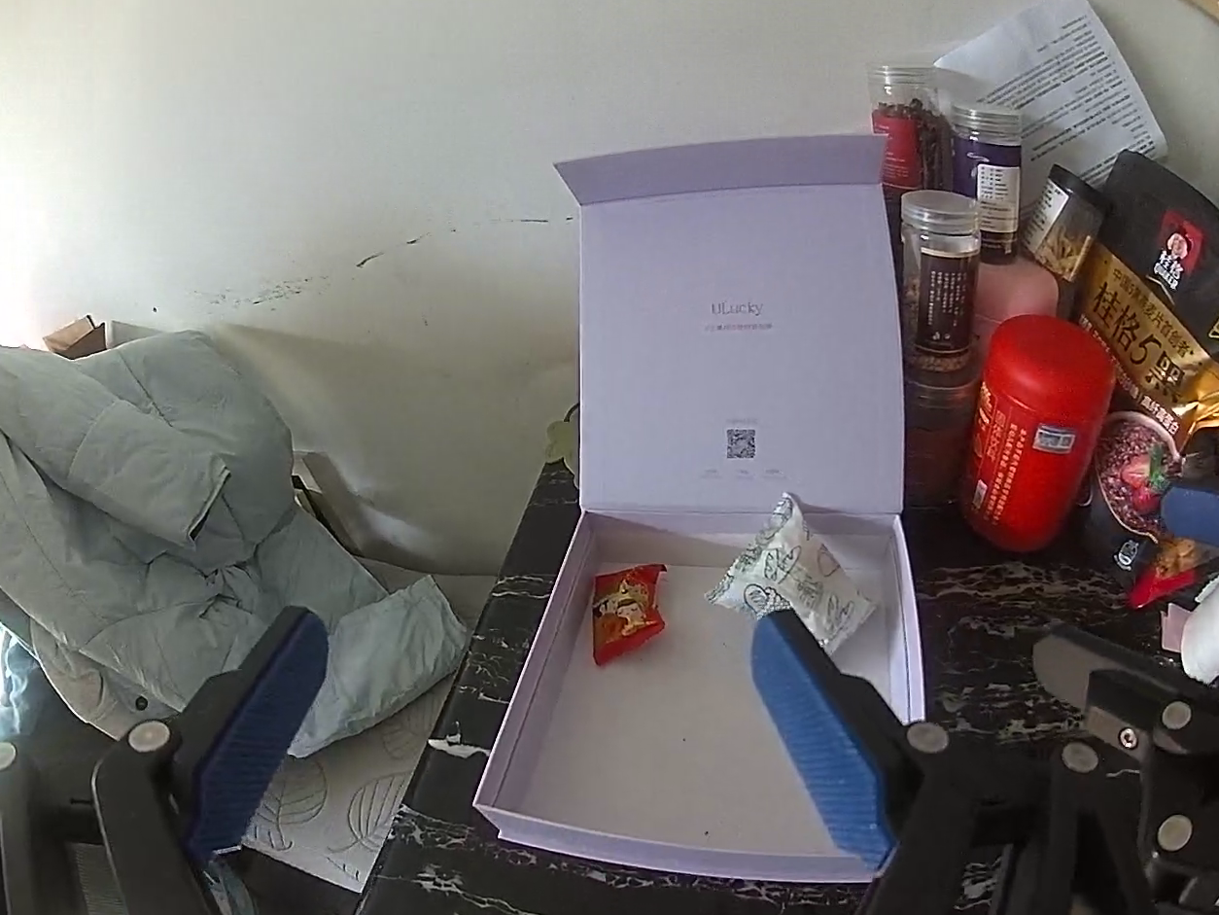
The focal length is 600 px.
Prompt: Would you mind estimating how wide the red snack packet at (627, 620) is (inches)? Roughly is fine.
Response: 2

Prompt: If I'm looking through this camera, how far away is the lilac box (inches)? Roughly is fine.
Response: 15

